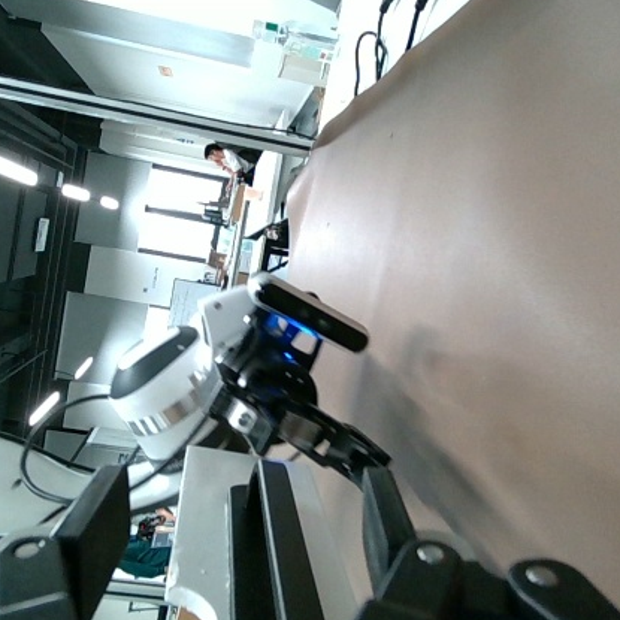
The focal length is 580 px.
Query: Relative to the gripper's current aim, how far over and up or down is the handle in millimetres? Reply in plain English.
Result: Move 11mm right and 21mm down.
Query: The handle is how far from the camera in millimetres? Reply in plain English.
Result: About 162mm from the camera.
